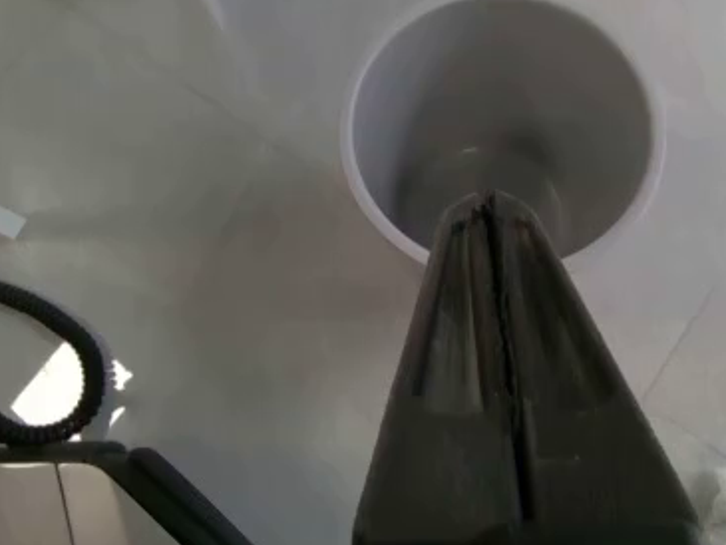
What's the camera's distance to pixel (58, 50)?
812mm, roughly.
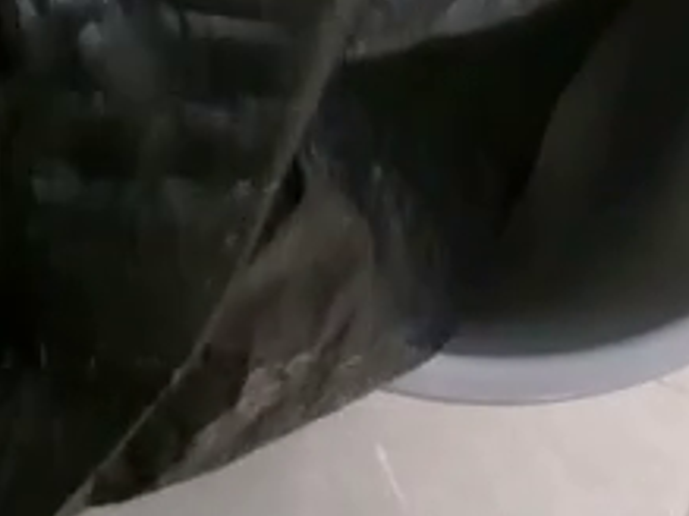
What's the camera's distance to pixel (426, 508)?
504mm, roughly.
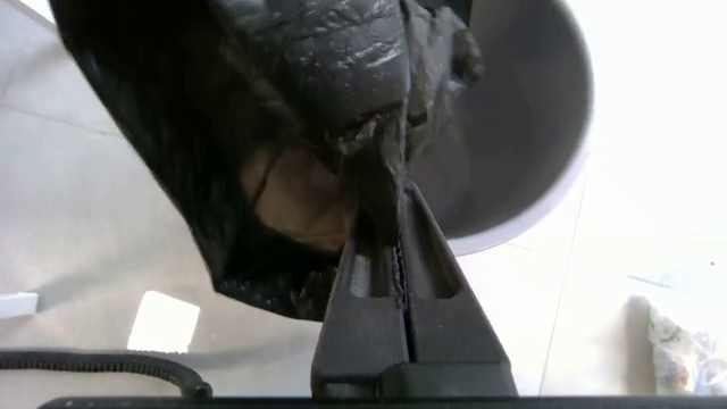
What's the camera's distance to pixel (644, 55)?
532mm, roughly.
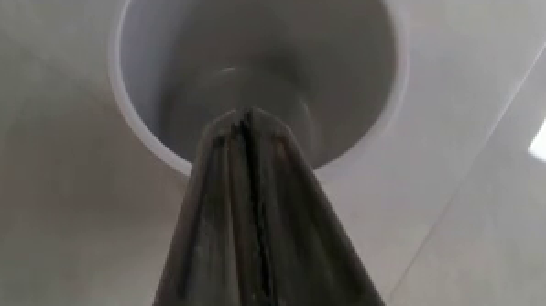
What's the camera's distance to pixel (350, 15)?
558mm, roughly.
